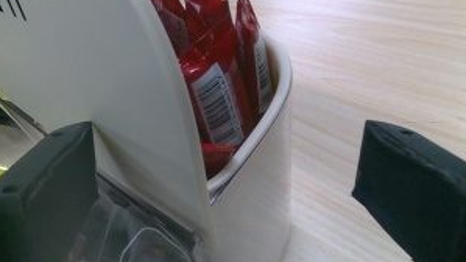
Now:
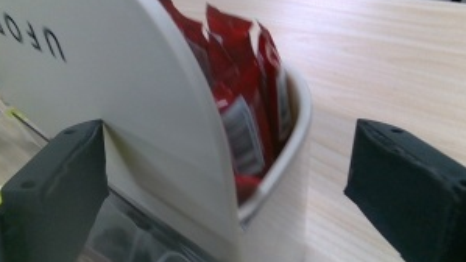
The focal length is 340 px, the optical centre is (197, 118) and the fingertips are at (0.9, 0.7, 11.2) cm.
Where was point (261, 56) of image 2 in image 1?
[238, 23]
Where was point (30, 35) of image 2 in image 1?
out of view
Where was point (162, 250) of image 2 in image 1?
[139, 226]
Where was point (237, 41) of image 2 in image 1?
[214, 7]
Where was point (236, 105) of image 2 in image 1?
[211, 72]
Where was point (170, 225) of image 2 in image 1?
[146, 200]
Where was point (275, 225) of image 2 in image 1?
[251, 199]
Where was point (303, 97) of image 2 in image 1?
[282, 66]
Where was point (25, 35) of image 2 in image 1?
out of view
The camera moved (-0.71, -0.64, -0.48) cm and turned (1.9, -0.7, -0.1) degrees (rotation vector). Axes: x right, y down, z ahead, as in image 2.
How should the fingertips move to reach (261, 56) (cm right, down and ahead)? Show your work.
Match in image 1: (238, 23)
Lens distortion: small
Corrected for the turn = (238, 23) rotated by (-1.9, 0.7, 0.1) degrees = (242, 35)
Shift in y = 35 - 56 = -21 px
Pixels from centre = 35 - 118 = -83 px
Depth = (focal length * move down - pixels from centre * move ahead) / shift = (340 * (-0.64) - (-83) * (-0.48)) / (-21) = (-217.6 - 39.84) / (-21) = -257.44 / (-21) = 12.3 cm
Right of the camera = (x - centre x) * depth / focal length = (261 - 197) * 12.3 / 340 = 2.3 cm
Down from the camera = (y - centre y) * depth / focal length = (56 - 118) * 12.3 / 340 = -2.2 cm
Offset = (right, down, depth) - fingertips = (2.3, -2.2, 12.3) - (0.9, 0.7, 11.2) = (1.4, -2.9, 1.1) cm
Between the fingers? no
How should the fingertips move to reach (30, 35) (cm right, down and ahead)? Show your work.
Match in image 1: out of view, so can't triangulate
Depth: about 11.0 cm
Right of the camera = (x - centre x) * depth / focal length = (30 - 197) * 11.0 / 340 = -5.4 cm
Down from the camera = (y - centre y) * depth / focal length = (35 - 118) * 11.0 / 340 = -2.7 cm
Offset = (right, down, depth) - fingertips = (-5.4, -2.7, 11.0) - (0.9, 0.7, 11.2) = (-6.3, -3.4, -0.2) cm
Between the fingers? no
